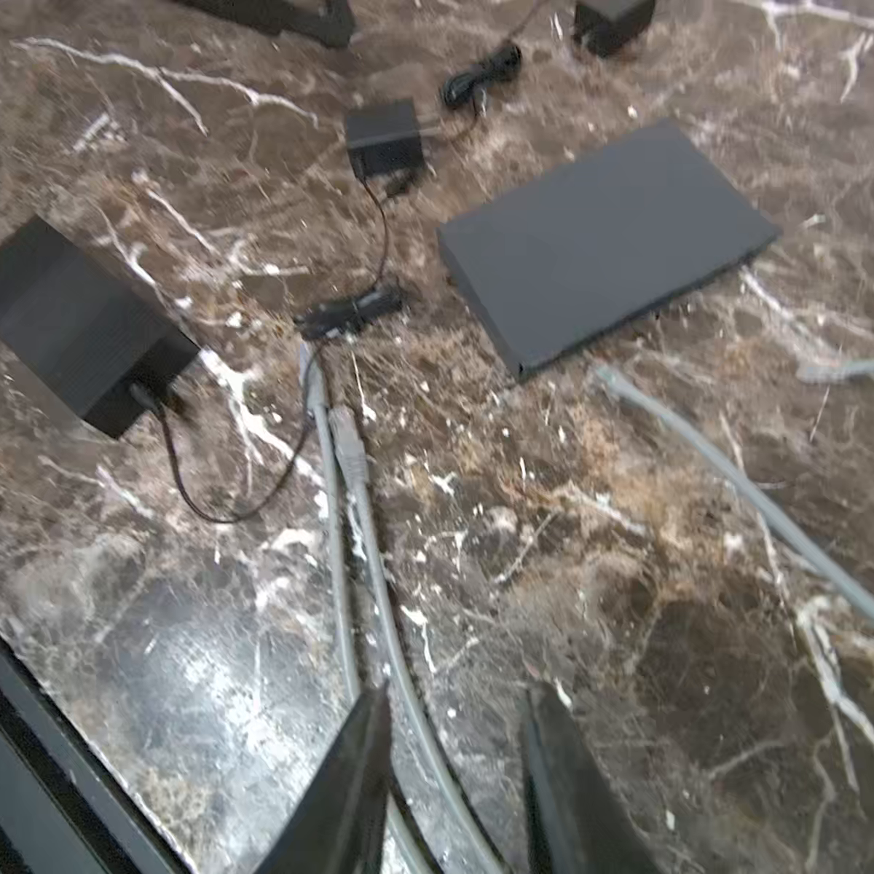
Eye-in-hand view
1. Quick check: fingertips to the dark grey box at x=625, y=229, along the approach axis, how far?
~0.228 meters.
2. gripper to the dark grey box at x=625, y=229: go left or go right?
Right.
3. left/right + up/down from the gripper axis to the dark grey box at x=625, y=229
Right 0.097 meters; up 0.060 meters.
